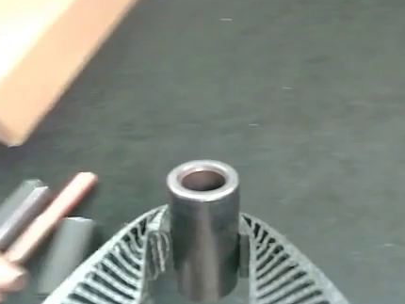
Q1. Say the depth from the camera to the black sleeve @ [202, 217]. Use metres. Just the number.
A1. 0.106

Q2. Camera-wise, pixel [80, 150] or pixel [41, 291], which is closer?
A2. pixel [41, 291]

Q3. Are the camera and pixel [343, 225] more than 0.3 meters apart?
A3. no

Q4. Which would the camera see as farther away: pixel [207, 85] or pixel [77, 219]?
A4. pixel [207, 85]

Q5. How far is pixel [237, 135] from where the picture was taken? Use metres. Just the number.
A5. 0.236

